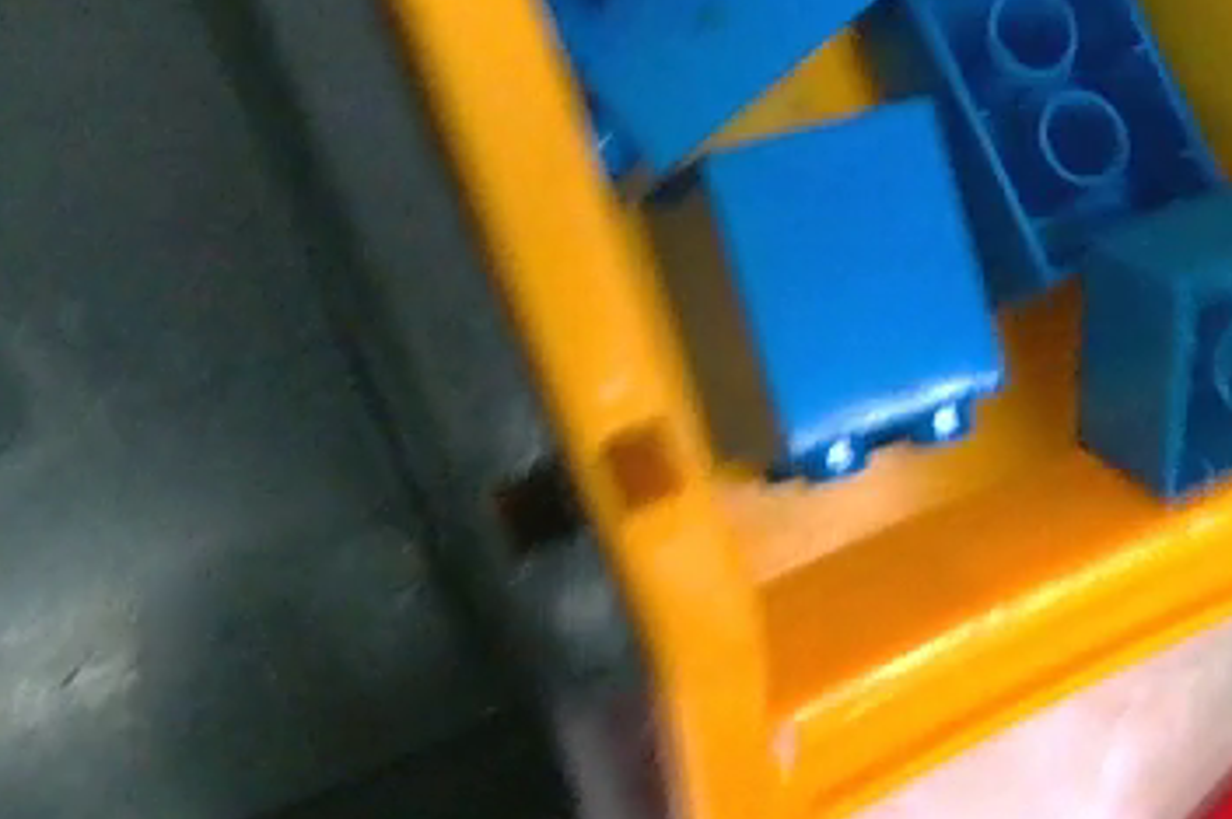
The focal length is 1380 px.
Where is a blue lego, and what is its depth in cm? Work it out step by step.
Pixel: (1223, 316)
Endpoints: (1219, 476), (1231, 186)
Apparent size = sqrt((1231 - 1219)**2 + (476 - 186)**2) = 290 px
Actual size ~ 3.8 cm
Distance = focal length * actual size / apparent size = 1380 * 3.8 / 290 = 18.1 cm
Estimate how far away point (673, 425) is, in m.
0.120
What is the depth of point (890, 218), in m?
0.171
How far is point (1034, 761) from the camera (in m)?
0.226
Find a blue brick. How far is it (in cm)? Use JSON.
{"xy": [1013, 22], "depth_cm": 18.6}
